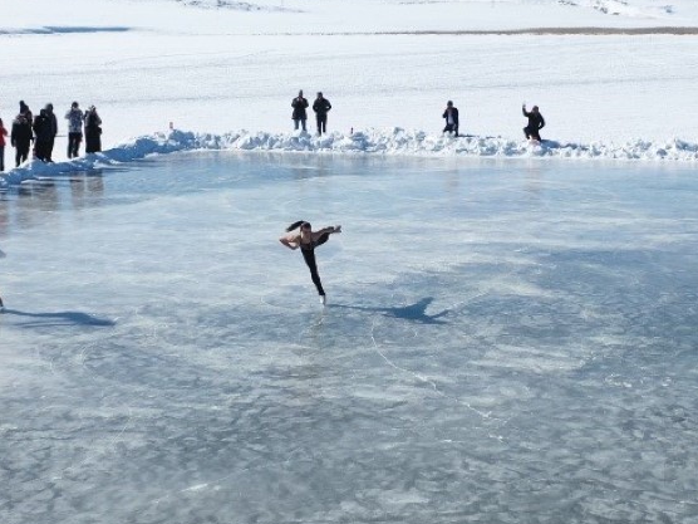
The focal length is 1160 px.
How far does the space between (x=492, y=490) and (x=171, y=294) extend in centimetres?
614

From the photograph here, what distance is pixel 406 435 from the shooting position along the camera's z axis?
809 cm

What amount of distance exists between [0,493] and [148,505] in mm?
964

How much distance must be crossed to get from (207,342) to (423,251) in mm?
4525

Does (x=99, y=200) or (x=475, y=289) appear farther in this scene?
(x=99, y=200)

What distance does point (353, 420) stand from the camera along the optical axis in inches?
333

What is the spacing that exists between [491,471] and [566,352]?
2.84 m

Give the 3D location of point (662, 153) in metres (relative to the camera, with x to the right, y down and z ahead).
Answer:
(6.85, -2.35, 24.80)

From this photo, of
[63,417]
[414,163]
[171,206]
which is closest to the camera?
[63,417]

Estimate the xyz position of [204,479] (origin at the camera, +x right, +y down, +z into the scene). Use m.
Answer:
(-0.89, 1.35, 7.44)

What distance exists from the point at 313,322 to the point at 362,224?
5.68 meters

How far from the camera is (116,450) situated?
800 centimetres

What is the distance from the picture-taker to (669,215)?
1694 centimetres

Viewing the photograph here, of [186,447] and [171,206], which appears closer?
[186,447]

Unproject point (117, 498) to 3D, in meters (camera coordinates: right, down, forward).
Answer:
(-1.37, 1.41, 7.21)

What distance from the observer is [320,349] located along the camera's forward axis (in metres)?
10.3

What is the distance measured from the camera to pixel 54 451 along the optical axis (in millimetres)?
8027

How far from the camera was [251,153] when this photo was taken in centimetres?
2762

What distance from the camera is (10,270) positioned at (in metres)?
14.0

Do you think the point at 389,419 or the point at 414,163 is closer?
the point at 389,419

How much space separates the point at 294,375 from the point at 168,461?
200 centimetres

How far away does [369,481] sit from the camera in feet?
23.9

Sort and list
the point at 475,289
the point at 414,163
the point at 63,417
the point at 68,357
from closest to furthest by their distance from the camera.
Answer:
the point at 63,417, the point at 68,357, the point at 475,289, the point at 414,163
